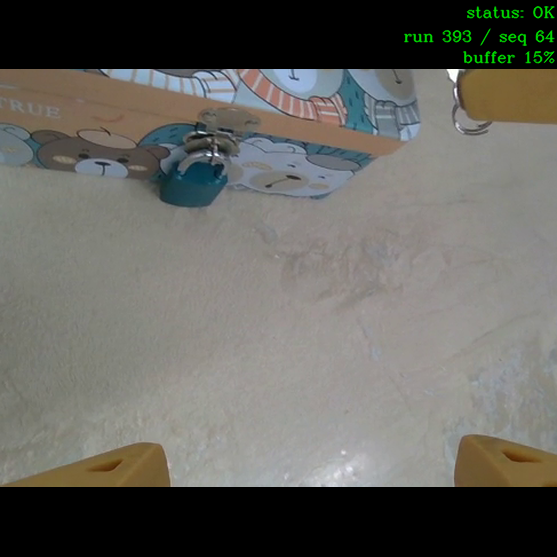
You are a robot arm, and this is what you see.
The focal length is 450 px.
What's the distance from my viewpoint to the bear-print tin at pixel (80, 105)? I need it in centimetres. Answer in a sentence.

I'd say 15.2 centimeters.

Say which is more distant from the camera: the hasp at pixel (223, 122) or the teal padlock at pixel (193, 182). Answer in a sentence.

The teal padlock, it's more distant.

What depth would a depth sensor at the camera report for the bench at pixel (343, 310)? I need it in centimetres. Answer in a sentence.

The bench at pixel (343, 310) sits about 24.3 centimeters away.

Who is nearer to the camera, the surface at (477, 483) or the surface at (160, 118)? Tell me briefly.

The surface at (477, 483).

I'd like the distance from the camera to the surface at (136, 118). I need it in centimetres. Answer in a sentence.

It's 16.2 centimeters away.

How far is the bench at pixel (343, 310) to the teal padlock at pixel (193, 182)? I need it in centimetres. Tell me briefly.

~10.5 centimeters

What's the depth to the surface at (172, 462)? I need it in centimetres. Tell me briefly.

Roughly 18.7 centimeters from the viewpoint.

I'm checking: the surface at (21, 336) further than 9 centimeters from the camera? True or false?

True.

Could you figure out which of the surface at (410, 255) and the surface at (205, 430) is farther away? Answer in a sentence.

The surface at (410, 255), it's more distant.

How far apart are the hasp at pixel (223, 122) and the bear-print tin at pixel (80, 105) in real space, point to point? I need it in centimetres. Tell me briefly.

Approximately 4.7 centimeters.

